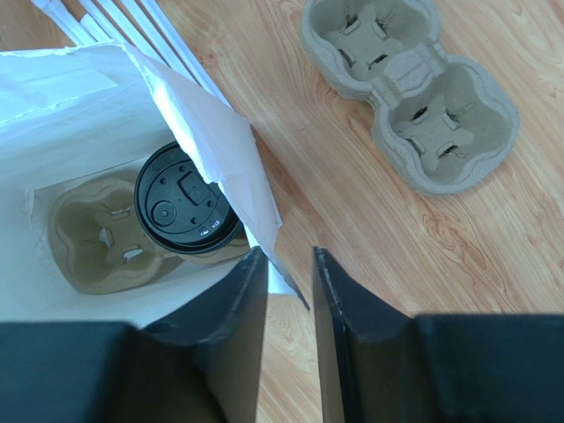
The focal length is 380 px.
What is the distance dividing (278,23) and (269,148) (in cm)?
13.0

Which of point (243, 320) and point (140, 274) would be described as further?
point (140, 274)

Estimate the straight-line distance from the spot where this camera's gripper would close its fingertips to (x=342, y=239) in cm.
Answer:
24.9

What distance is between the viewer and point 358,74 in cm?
35.8

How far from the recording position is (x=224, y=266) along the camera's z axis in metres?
0.372

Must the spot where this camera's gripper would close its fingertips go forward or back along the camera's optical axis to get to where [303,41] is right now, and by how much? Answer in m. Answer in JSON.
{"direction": "forward", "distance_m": 0.182}

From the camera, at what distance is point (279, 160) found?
1.291 feet

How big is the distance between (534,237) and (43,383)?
441 mm

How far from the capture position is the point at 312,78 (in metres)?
0.389

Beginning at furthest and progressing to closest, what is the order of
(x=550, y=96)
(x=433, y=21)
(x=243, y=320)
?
(x=550, y=96)
(x=433, y=21)
(x=243, y=320)

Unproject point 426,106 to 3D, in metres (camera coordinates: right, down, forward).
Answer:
(0.137, -0.100, 0.352)

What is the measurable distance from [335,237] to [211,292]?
303 millimetres

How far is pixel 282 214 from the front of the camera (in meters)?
0.395

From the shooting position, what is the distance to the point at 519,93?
37.2cm

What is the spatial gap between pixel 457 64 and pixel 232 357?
324mm

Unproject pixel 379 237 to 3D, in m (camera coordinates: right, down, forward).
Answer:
(0.101, 0.026, 0.388)

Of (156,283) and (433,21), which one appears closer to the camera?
(433,21)

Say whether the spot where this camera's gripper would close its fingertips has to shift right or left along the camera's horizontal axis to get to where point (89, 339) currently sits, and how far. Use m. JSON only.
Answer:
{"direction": "left", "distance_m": 0.020}

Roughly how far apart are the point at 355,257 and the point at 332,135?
128 mm

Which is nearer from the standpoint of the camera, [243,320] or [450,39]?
[243,320]

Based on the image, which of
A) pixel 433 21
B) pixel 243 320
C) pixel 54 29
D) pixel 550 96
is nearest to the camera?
pixel 243 320

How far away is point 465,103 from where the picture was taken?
0.330 metres

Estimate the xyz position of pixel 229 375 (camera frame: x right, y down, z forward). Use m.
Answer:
(-0.010, 0.031, 0.072)

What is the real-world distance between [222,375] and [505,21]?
0.444 m

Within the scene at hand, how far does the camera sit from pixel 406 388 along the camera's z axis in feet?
0.142

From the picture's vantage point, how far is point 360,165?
15.24 inches

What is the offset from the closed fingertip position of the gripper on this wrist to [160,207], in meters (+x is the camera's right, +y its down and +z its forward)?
(-0.091, -0.019, 0.125)
